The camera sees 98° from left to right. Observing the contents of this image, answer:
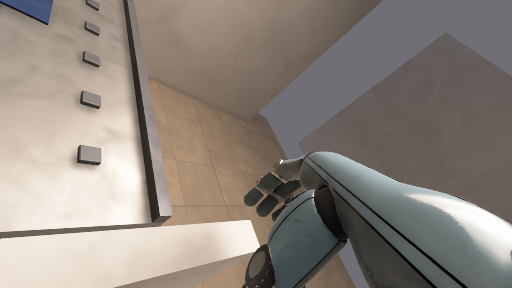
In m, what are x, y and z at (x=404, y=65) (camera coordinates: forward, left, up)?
(3.791, -2.530, 1.338)

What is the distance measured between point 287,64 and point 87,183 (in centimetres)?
270.7

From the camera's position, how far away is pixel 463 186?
9.922 feet

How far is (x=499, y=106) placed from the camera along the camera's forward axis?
9.773 feet

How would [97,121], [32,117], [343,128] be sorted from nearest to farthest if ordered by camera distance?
[32,117]
[97,121]
[343,128]

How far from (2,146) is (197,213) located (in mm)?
1488

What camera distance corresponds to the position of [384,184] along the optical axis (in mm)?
81

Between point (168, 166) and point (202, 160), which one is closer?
point (168, 166)

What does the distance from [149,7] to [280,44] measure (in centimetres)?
130.5

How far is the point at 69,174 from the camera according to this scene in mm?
254

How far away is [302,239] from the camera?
99 mm

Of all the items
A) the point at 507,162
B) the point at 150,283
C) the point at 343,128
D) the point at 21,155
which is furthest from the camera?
the point at 343,128

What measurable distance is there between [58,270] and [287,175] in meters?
0.164

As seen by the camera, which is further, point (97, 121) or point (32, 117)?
point (97, 121)

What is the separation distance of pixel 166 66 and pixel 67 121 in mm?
2088

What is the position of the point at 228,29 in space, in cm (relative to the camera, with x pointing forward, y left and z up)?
(208.2, 25.7, 107.2)

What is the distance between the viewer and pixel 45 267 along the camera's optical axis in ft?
0.440

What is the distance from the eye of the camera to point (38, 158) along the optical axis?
0.241m

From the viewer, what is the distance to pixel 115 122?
1.131 ft

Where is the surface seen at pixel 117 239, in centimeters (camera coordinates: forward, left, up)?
(17.2, 10.7, -7.4)

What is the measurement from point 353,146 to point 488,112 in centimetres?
178.2

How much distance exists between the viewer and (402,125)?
11.868 feet

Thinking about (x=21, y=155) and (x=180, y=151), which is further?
(x=180, y=151)
